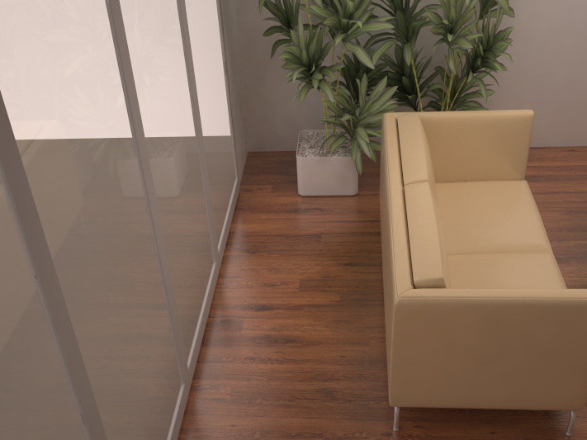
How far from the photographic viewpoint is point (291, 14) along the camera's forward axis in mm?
4826

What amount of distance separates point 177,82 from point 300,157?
1685 mm

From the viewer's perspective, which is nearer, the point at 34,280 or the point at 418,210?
the point at 34,280

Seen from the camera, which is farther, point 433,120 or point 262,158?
point 262,158

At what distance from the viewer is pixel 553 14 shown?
5.14 metres

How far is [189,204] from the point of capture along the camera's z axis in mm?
3708

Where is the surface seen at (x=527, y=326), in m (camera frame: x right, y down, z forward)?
(0.95, 0.43, 2.96)

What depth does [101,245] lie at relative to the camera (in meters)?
2.39

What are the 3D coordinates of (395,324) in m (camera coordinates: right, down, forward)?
(0.42, 0.43, 3.00)

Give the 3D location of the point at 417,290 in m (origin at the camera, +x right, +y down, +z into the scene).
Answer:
(0.50, 0.29, 2.97)

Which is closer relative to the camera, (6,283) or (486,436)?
(6,283)

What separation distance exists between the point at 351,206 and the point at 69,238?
3.13 m

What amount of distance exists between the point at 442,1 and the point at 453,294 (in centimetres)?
214

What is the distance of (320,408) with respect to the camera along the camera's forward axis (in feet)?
11.5

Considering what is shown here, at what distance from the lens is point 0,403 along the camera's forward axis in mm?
1670

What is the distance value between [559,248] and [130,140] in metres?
2.90

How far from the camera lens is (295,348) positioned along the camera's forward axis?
3.87 m

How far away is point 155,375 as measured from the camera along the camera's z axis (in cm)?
301

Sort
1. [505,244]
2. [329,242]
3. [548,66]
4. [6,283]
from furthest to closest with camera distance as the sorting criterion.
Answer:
1. [548,66]
2. [329,242]
3. [505,244]
4. [6,283]

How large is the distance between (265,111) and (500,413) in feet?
10.1

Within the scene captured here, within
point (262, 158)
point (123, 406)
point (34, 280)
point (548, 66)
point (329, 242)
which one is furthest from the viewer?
point (262, 158)

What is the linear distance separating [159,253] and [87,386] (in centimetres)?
96

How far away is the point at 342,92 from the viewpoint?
194 inches
